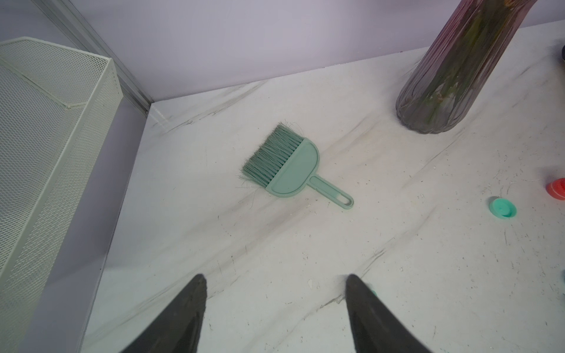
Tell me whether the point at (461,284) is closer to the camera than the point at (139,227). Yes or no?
Yes

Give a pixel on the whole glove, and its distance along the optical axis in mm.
No whole glove in this image

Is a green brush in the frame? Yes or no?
Yes

